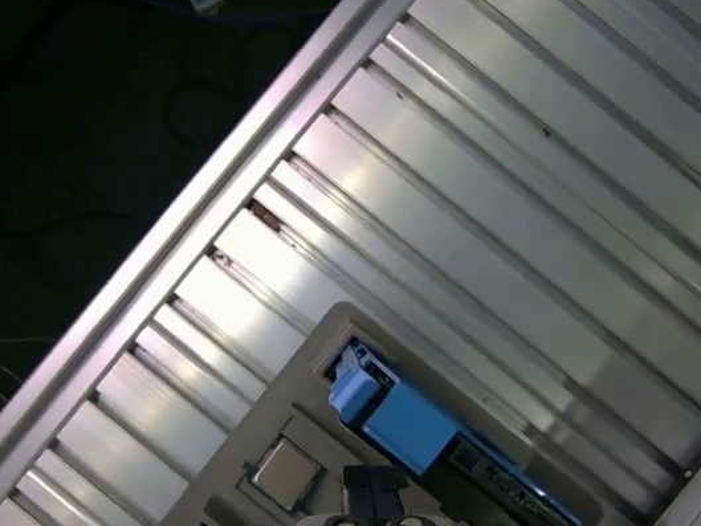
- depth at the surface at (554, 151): 356 millimeters
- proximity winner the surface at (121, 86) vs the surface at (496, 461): the surface at (496, 461)
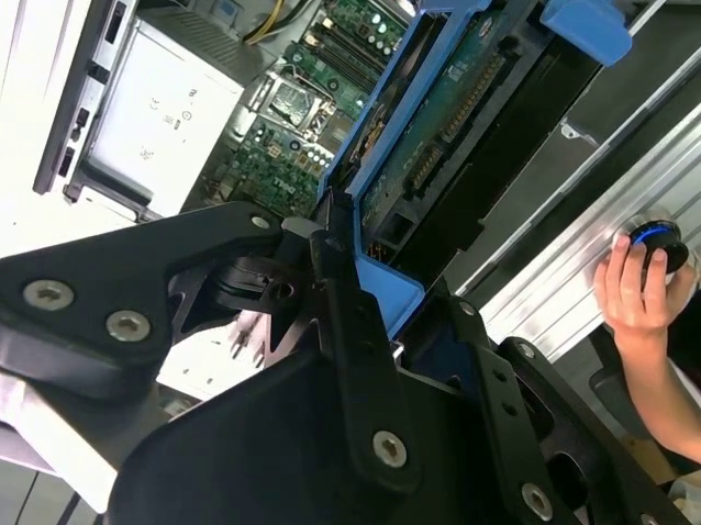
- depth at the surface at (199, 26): 351 millimeters
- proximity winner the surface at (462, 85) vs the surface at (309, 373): the surface at (309, 373)
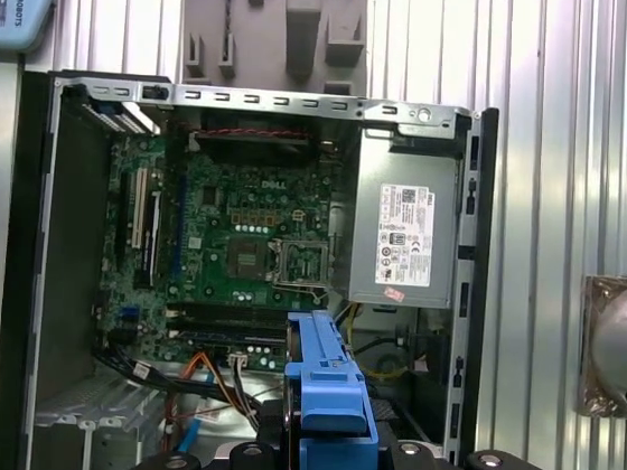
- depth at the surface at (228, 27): 494 millimeters
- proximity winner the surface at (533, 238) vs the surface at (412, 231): the surface at (412, 231)
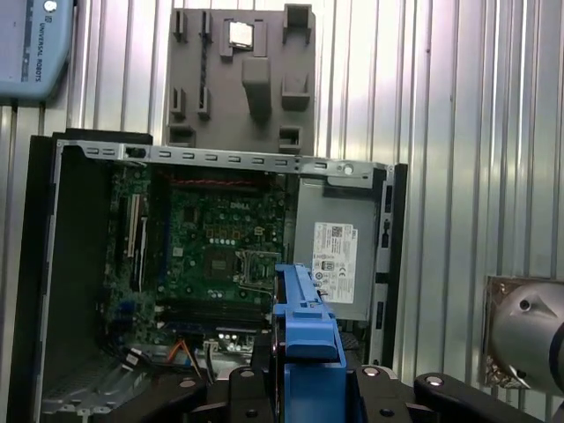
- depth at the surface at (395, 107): 511 millimeters
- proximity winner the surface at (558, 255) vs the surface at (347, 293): the surface at (347, 293)
